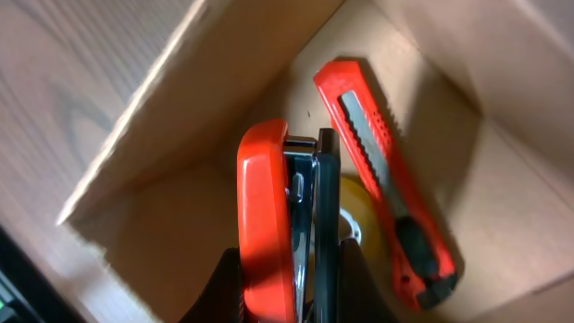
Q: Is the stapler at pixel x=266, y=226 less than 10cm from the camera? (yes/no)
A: yes
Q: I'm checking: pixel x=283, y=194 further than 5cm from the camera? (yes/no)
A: yes
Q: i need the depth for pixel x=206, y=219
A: Its depth is about 15.7cm.
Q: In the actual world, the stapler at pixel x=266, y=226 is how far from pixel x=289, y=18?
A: Roughly 8.4cm in a straight line.
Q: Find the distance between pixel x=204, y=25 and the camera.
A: 7.5cm or so.
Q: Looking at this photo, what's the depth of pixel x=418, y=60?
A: The camera is 14.9cm from pixel x=418, y=60.
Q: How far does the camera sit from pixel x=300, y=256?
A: About 7.7cm from the camera.
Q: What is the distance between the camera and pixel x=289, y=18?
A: Its depth is about 11.4cm.
